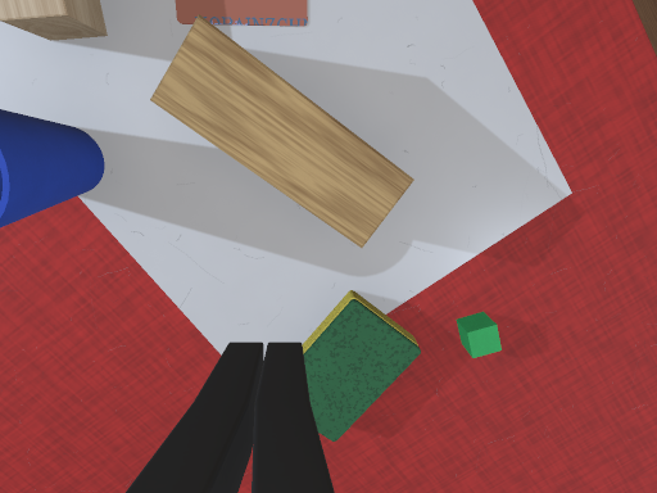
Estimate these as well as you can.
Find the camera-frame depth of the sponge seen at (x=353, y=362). 29.4 cm
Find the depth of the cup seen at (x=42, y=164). 19.9 cm
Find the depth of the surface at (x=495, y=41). 26.0 cm
